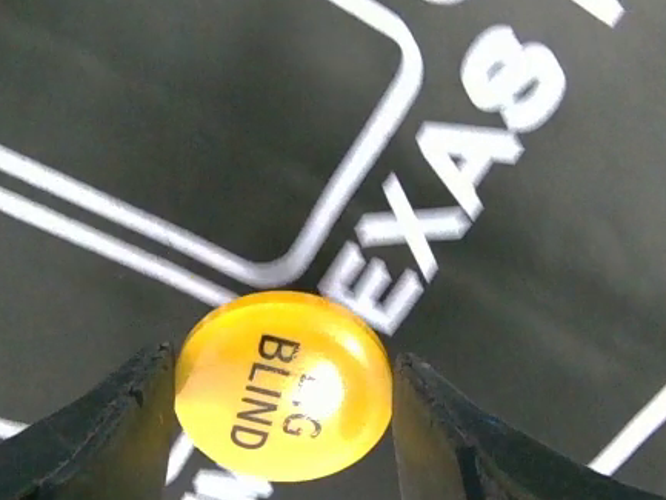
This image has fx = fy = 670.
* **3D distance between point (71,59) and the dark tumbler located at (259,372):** No dark tumbler in this image.
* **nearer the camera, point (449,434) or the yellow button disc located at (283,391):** Point (449,434).
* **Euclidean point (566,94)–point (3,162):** 5.2 inches.
